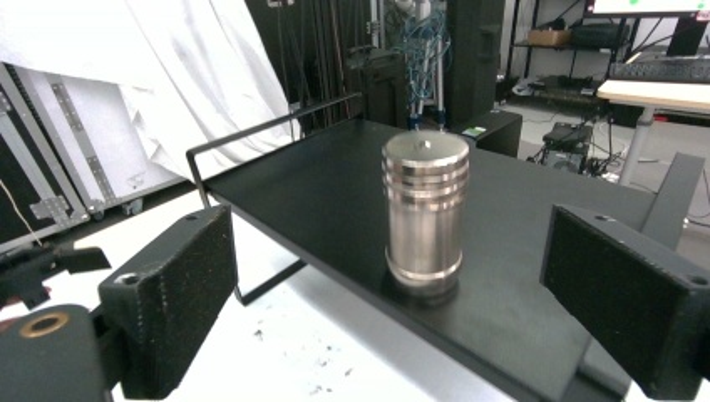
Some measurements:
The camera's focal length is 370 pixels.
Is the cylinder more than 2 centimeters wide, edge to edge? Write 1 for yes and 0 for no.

1

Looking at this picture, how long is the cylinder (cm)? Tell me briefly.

Best guess, 8.9 centimeters.

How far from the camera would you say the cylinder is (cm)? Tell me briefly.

16.7 centimeters or so.

